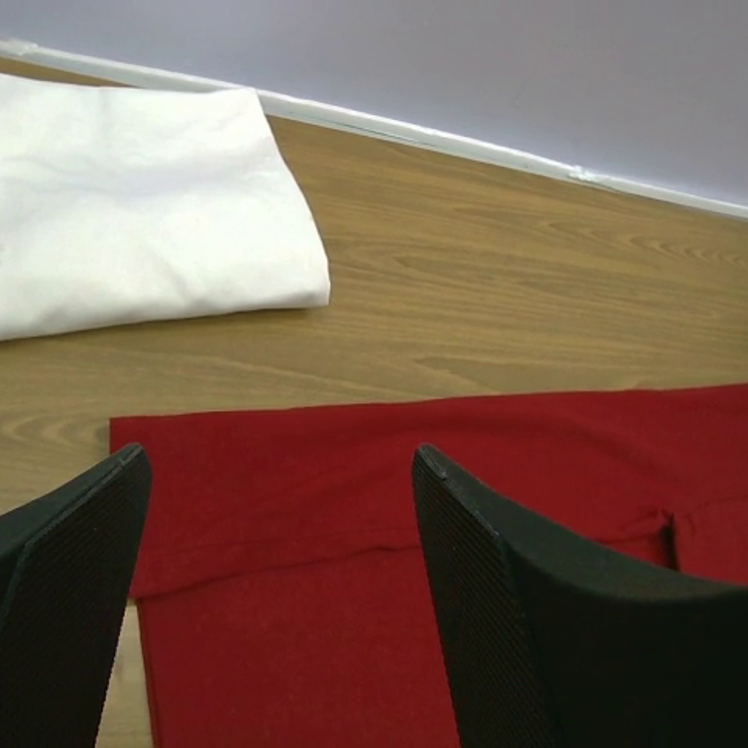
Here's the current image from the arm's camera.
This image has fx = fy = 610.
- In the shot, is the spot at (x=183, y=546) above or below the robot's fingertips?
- below
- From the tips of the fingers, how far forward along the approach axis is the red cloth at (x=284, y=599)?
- 46 mm
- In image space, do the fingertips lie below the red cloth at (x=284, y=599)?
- no
